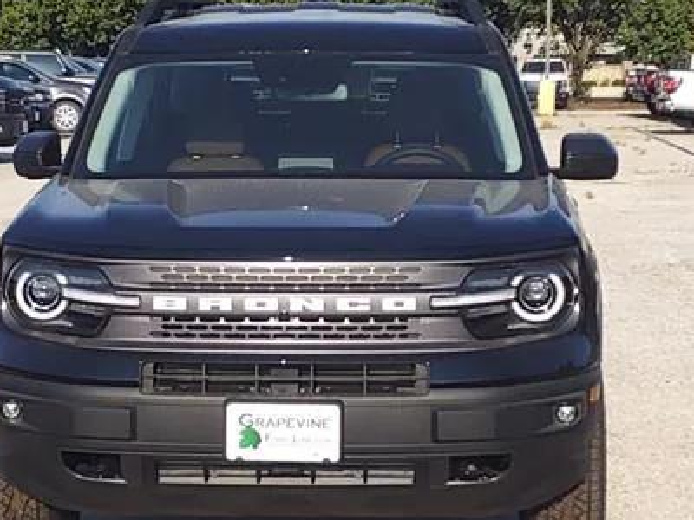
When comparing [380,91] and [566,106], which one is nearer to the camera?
[380,91]

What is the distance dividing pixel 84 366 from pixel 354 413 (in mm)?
762

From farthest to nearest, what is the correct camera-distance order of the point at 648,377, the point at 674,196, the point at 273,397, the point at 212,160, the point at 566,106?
1. the point at 566,106
2. the point at 674,196
3. the point at 648,377
4. the point at 212,160
5. the point at 273,397

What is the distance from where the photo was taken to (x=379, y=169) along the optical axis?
540 cm

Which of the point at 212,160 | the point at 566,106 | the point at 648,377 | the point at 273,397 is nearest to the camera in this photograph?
the point at 273,397

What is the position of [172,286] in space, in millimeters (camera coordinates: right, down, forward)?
(-483, 74, 4286)

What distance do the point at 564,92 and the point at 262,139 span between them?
43.2 m

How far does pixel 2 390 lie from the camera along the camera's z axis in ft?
14.4

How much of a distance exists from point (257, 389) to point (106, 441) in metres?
0.44

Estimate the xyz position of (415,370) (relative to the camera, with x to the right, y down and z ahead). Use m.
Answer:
(0.19, 0.30, 4.24)

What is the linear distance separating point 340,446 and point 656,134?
29.7 metres

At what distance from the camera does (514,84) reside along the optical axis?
572 centimetres

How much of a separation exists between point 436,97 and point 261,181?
0.85 meters

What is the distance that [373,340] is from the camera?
4251 mm

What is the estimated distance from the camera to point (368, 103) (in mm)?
5681

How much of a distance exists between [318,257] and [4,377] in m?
0.97

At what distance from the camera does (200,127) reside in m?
5.58

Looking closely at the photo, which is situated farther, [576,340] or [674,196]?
[674,196]

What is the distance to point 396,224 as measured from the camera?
449 centimetres

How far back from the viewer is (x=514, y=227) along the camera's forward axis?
4505 millimetres

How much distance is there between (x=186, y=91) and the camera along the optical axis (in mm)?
5705

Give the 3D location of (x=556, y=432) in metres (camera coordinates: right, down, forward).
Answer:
(0.58, 0.48, 4.35)

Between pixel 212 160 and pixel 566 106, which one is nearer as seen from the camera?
pixel 212 160
